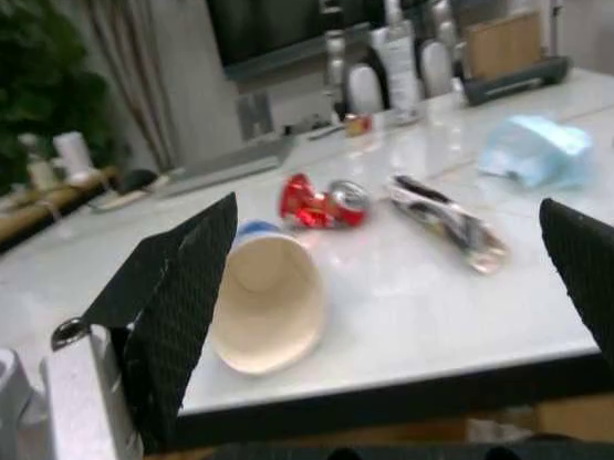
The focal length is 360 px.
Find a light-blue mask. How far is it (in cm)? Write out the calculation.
Pixel: (537, 149)
Opposite edges: (488, 137), (590, 170)
Size in the image = sqrt((590 - 488)^2 + (170 - 137)^2) = 107 px
Real size: about 12.2 cm
Depth = focal length * real size / size in the image = 360 * 12.2 / 107 = 41.0 cm
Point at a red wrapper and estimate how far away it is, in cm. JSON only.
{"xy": [314, 200], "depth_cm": 46.7}
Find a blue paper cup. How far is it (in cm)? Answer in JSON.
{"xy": [271, 304], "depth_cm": 35.0}
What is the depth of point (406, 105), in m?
0.765
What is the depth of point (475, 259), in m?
0.315
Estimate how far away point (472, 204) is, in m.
0.412
